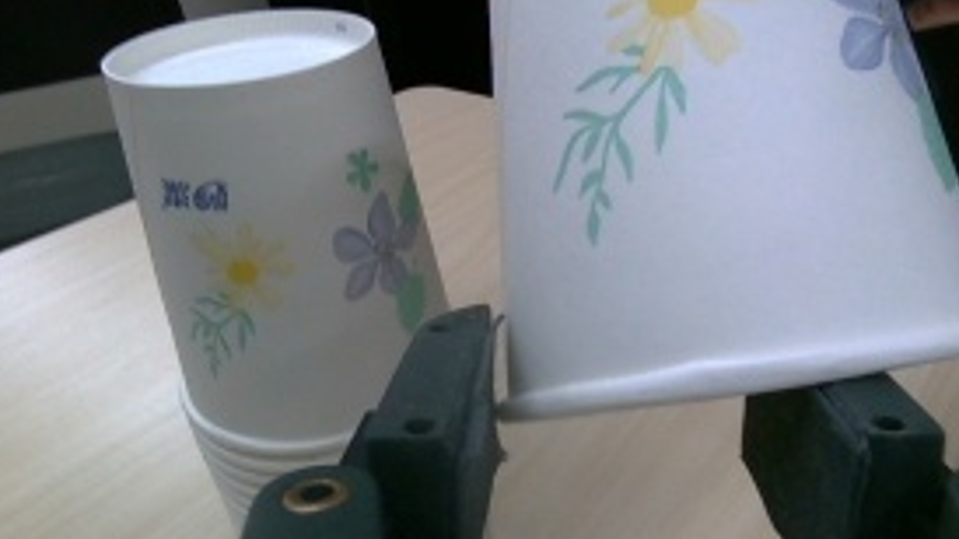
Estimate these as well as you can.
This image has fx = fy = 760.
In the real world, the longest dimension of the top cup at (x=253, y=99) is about 0.096 metres.
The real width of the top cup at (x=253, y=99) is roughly 0.057 metres.
